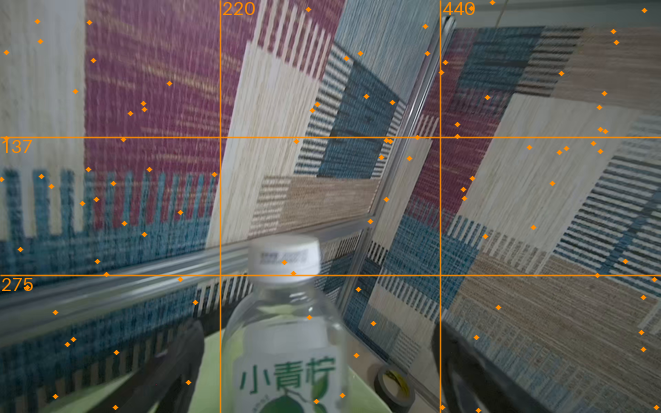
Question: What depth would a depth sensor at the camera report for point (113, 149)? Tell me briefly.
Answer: About 220 mm.

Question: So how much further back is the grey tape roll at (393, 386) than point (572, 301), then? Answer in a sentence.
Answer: The grey tape roll at (393, 386) sits 165 mm further back.

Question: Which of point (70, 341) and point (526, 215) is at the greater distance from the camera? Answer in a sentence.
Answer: Point (526, 215) is the more distant one.

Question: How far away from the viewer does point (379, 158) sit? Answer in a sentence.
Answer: Point (379, 158) sits about 670 mm away.

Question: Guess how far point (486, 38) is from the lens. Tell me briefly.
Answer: Around 576 mm.

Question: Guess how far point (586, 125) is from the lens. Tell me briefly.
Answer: About 479 mm from the camera.

